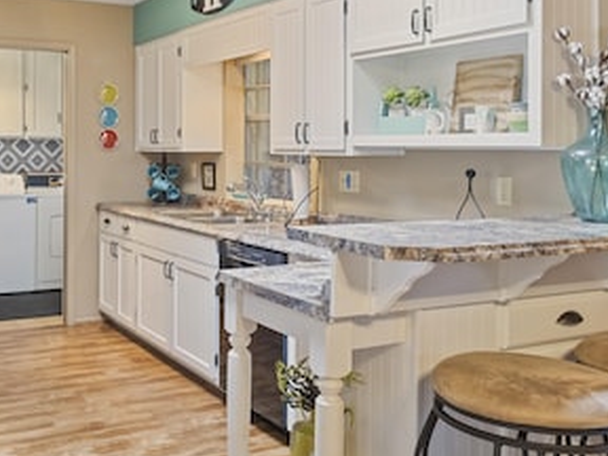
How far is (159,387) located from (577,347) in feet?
7.53

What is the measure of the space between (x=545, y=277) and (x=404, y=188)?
1.20 metres

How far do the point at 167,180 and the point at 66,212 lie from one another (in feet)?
2.57

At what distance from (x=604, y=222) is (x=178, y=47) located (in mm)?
2997

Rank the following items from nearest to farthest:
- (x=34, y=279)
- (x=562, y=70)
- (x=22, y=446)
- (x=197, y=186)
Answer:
1. (x=562, y=70)
2. (x=22, y=446)
3. (x=197, y=186)
4. (x=34, y=279)

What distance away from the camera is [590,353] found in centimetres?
220

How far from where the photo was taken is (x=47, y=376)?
399 centimetres

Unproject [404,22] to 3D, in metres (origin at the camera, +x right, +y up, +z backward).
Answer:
(0.41, 0.85, -2.96)

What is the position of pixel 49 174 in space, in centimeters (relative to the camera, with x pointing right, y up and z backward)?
(-248, 51, -668)

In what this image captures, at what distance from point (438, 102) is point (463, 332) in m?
1.33

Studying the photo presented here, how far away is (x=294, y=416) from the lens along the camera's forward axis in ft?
8.68

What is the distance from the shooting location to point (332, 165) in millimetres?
3904

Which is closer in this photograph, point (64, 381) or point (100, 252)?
point (64, 381)

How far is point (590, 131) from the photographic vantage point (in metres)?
2.46

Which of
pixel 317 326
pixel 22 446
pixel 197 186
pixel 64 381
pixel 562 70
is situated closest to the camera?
pixel 317 326

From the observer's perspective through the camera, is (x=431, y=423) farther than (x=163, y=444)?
No

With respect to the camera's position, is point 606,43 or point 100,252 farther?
point 100,252

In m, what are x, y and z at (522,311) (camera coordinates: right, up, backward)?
(0.64, -0.24, -2.33)

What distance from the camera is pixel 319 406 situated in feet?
6.70

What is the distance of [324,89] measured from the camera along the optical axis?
3418 millimetres

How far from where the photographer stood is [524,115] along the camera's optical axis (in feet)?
8.66

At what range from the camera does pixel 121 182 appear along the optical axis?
5249 mm

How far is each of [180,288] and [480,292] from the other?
7.15ft
